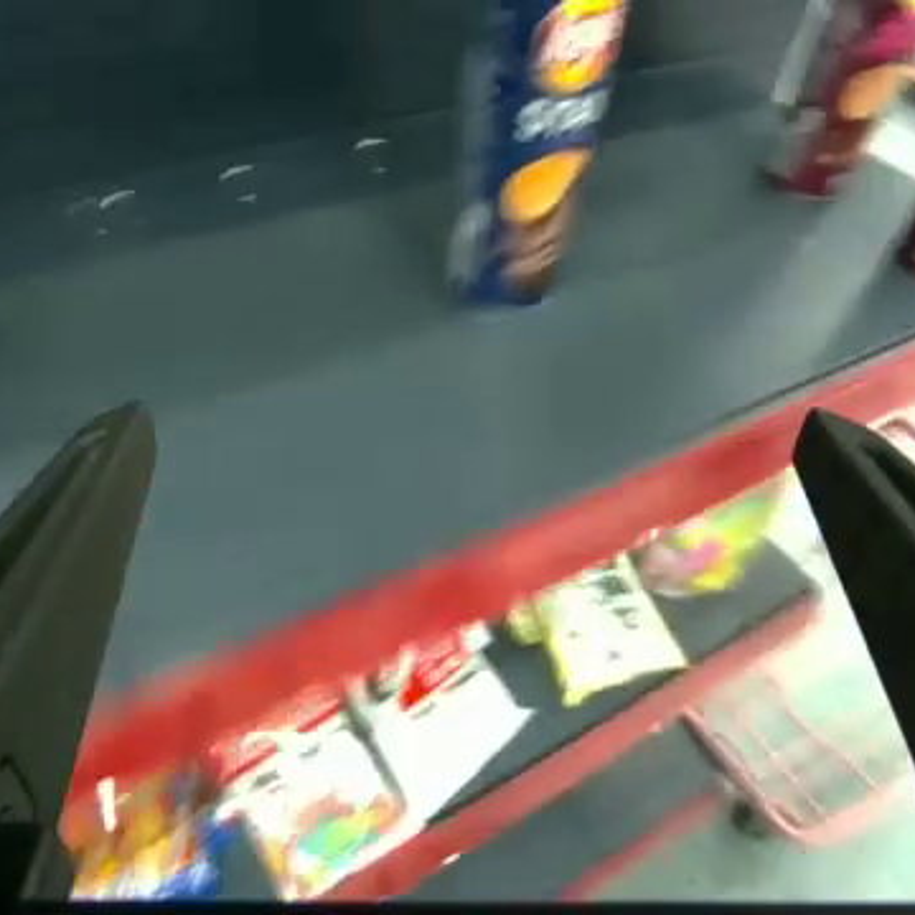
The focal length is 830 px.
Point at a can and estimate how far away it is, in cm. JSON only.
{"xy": [540, 59], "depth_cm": 39.7}
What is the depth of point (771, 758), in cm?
129.2
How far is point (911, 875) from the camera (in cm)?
124.1
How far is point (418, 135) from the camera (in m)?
0.57
